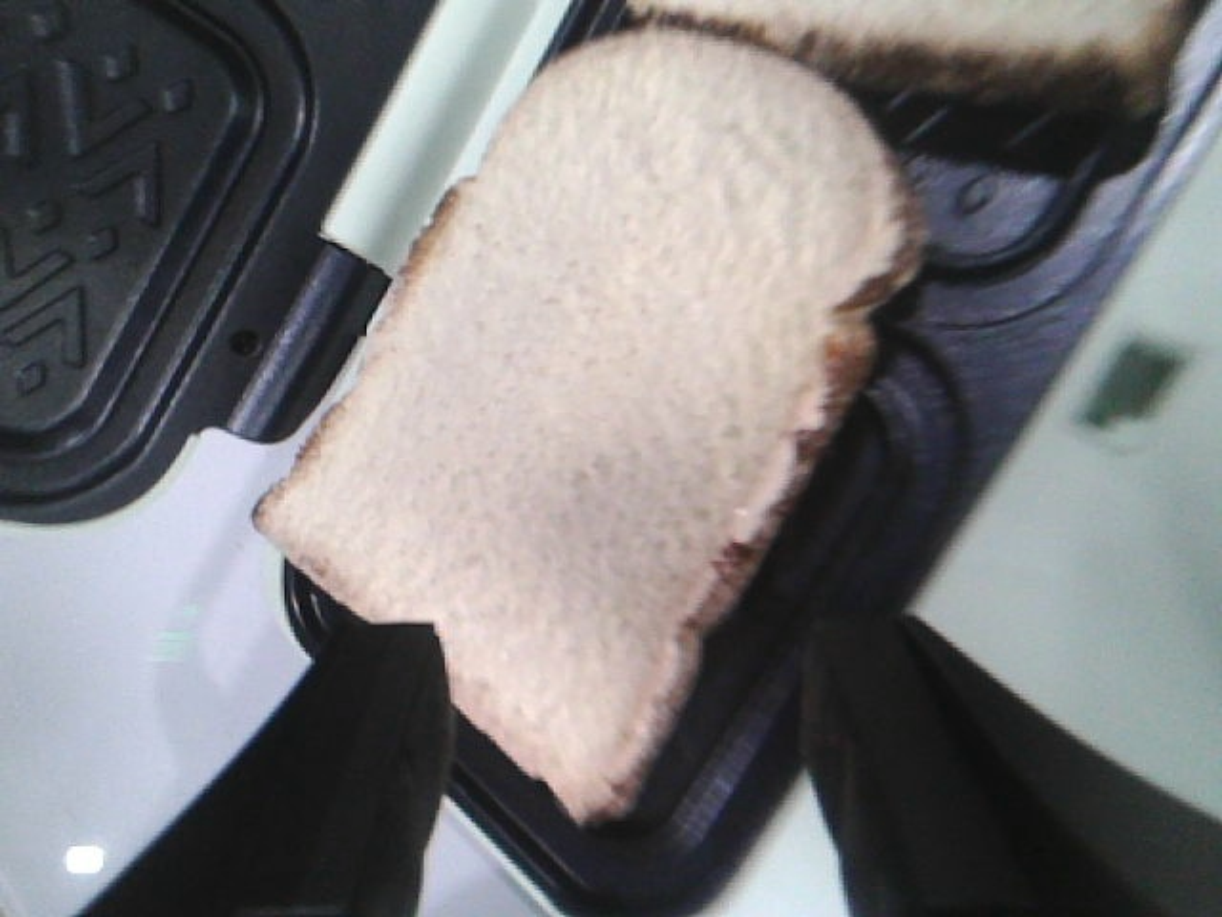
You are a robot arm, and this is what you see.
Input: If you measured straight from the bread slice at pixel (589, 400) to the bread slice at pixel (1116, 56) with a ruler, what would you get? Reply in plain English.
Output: 11.0 centimetres
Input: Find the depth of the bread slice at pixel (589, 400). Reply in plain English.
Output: The camera is 18.2 centimetres from the bread slice at pixel (589, 400).
